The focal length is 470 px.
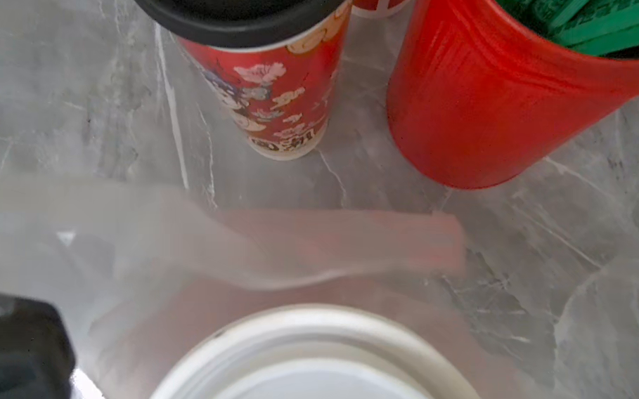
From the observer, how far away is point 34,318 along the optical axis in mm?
69

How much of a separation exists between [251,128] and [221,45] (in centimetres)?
10.6

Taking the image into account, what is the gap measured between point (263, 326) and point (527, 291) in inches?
10.04

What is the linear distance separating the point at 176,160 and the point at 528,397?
26.2cm

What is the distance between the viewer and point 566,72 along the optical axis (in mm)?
170

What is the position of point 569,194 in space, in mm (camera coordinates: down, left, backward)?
(-1, -156, -310)

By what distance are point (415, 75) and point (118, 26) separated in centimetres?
21.4

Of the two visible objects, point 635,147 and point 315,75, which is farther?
point 635,147

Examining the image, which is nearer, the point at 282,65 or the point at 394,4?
the point at 282,65

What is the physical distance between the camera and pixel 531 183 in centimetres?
31.2

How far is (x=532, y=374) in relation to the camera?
0.287m

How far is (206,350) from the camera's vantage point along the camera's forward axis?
84 mm

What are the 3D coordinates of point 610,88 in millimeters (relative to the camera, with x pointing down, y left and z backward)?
(-35, -101, -176)

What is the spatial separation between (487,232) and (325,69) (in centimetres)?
15.9

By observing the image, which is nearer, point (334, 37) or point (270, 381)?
point (270, 381)

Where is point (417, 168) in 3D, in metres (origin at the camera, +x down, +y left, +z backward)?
(-0.017, -0.062, -0.311)

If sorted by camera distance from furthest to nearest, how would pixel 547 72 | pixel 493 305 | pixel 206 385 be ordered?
pixel 493 305, pixel 547 72, pixel 206 385

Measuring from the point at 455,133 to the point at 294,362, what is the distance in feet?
0.617

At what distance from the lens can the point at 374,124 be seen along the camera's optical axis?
0.319 metres

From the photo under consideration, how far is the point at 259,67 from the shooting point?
0.577ft

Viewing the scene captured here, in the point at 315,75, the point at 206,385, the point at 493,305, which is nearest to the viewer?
the point at 206,385

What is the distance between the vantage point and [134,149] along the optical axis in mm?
315

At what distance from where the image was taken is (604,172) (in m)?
0.313
